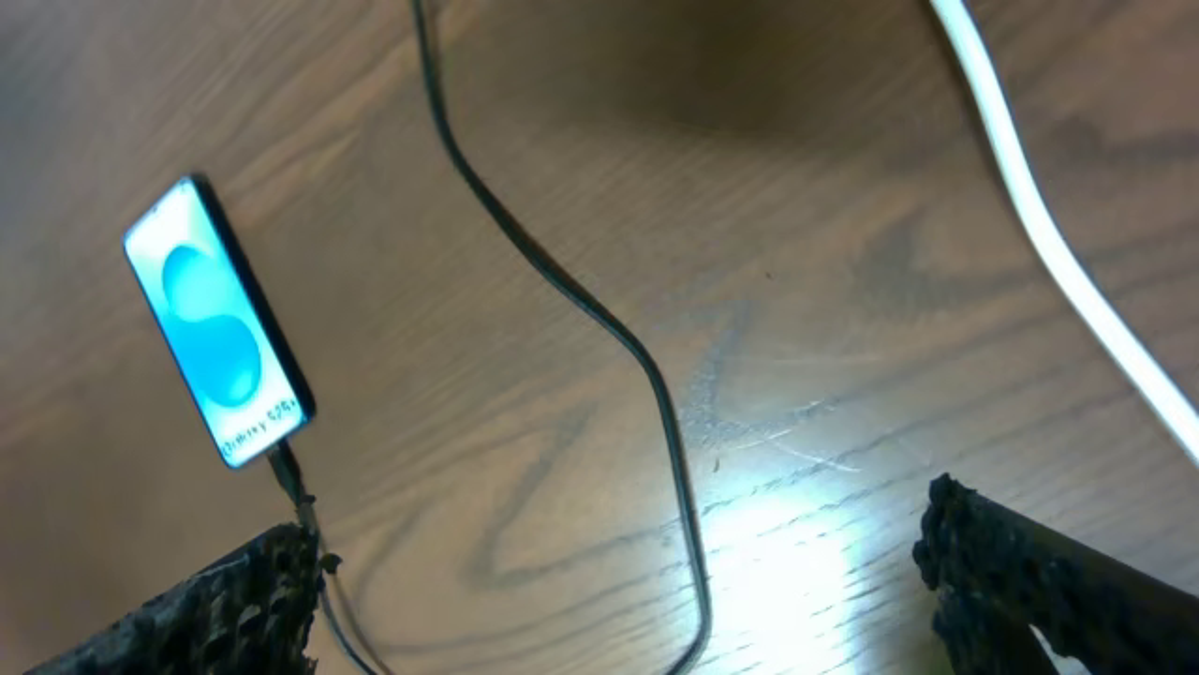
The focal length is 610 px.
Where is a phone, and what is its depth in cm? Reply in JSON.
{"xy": [235, 359], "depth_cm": 34.0}
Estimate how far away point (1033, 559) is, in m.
0.071
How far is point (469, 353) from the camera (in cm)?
30.1
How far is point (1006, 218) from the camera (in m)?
0.221
